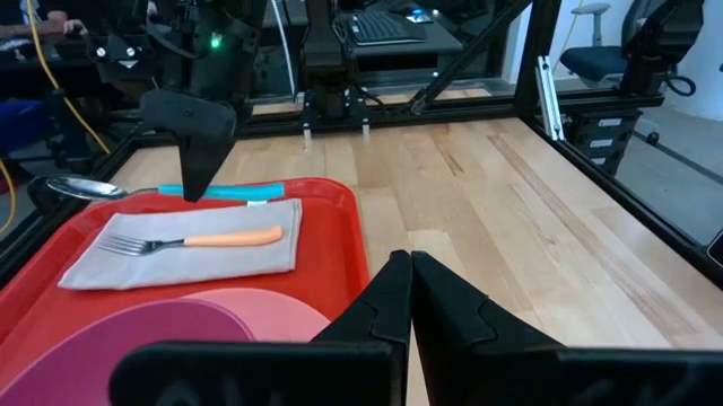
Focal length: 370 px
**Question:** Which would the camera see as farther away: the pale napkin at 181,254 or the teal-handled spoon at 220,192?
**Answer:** the teal-handled spoon

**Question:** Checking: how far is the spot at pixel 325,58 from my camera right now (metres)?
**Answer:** 0.589 m

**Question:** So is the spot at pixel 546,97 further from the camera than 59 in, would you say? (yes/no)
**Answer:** no

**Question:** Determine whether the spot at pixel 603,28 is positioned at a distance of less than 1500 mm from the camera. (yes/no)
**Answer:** no

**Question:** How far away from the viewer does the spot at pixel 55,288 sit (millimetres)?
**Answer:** 375 mm

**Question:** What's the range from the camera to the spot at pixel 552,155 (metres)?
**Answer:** 0.578 m

